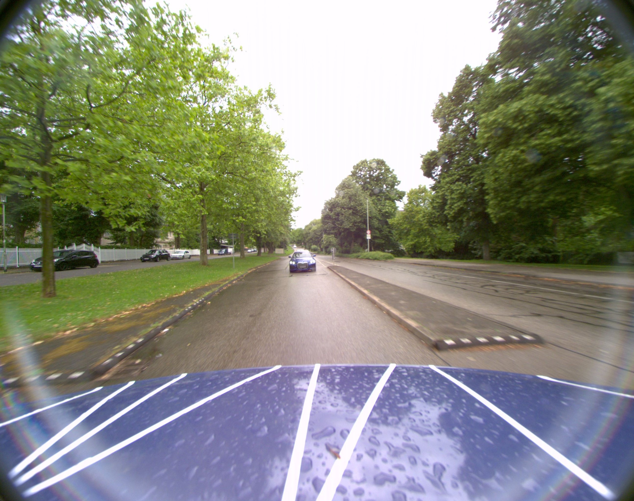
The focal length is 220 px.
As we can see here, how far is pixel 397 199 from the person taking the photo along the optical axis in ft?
138

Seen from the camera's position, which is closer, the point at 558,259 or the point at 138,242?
the point at 558,259

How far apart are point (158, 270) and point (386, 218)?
34497 millimetres

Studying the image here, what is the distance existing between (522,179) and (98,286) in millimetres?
21191

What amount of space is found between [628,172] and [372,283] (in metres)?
8.77

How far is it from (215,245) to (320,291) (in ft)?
226

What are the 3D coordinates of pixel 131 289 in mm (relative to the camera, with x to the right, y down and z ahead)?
(-7499, 1453, 8963)

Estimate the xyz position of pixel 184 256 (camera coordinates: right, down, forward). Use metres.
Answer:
(-21.36, 0.55, 35.43)

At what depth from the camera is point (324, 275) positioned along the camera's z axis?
13.9 m

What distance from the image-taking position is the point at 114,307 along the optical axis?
6392mm

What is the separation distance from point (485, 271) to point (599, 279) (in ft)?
15.2

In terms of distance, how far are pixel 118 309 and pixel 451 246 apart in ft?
109

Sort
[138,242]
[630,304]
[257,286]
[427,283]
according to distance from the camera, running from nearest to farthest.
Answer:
[630,304]
[427,283]
[257,286]
[138,242]

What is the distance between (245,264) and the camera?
2397cm

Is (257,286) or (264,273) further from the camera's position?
(264,273)

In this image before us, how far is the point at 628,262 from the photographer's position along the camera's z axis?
59.8 feet

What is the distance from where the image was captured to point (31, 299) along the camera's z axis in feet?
23.3

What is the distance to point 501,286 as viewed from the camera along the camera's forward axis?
898cm

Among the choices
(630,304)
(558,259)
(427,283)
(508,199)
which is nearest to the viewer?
(630,304)

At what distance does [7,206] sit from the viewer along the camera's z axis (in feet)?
59.2

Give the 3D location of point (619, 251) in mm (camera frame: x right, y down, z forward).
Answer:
(25325, -163, 18696)

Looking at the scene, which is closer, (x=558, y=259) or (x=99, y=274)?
(x=99, y=274)

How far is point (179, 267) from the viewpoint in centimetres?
1658
